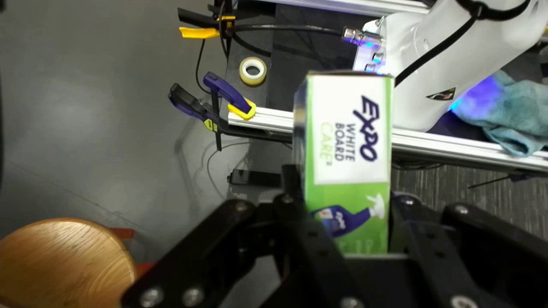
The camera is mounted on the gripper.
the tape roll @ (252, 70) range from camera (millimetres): 539
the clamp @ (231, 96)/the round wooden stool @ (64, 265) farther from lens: round wooden stool
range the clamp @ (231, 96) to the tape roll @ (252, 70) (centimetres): 11.6
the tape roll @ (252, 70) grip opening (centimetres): 4.7
